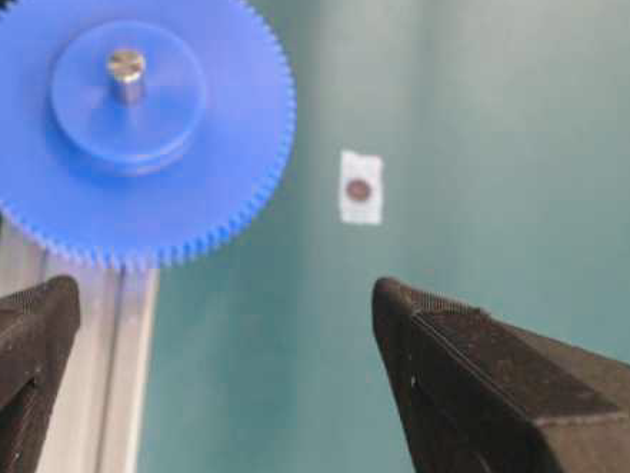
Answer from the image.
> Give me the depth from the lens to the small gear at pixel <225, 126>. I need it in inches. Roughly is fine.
Roughly 13 inches.
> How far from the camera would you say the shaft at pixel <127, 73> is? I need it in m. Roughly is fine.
Roughly 0.31 meters.
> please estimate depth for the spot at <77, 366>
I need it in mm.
Roughly 345 millimeters.
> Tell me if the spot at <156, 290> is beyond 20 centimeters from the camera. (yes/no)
Yes.
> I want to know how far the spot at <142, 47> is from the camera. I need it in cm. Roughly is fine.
Roughly 33 centimeters.
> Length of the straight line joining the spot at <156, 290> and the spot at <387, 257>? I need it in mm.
Roughly 98 millimeters.
